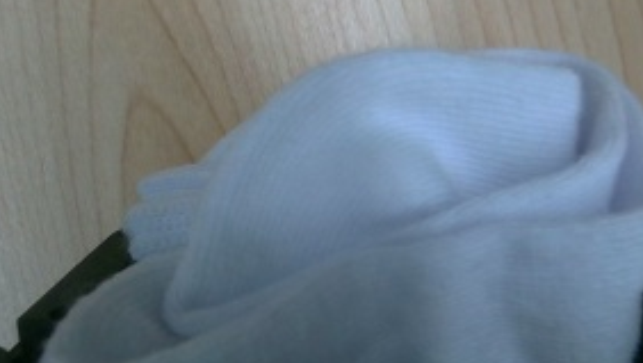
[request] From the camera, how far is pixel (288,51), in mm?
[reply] 108mm
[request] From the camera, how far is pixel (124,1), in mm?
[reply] 104mm
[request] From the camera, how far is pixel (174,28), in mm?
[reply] 106mm
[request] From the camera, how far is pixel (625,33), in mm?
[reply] 116mm
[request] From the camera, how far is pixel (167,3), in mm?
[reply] 105mm
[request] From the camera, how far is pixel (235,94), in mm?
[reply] 108mm
